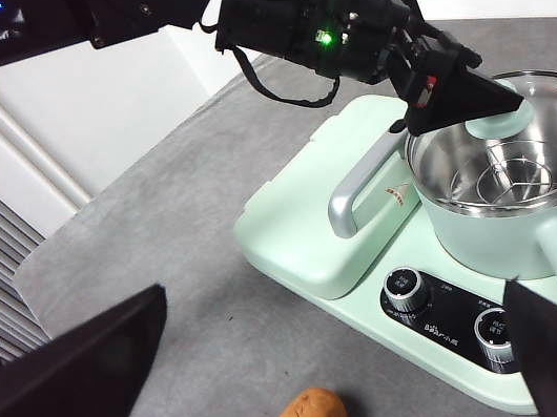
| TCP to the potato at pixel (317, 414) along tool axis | 18cm |
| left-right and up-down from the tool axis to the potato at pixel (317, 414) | left by 1cm and down by 24cm |
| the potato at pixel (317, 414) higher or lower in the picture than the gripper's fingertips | lower |
